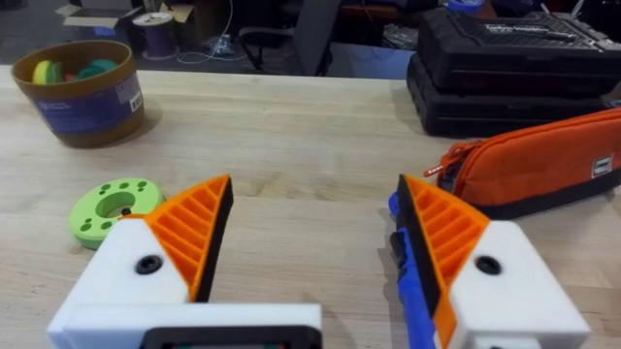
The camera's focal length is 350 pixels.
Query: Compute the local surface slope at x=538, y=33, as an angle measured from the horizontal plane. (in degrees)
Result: 2
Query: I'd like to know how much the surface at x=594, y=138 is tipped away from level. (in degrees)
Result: 79
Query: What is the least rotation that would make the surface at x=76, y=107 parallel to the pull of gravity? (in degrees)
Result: 4
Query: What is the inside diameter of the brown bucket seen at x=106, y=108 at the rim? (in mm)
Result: 132
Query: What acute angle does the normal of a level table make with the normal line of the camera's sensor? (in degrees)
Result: 49
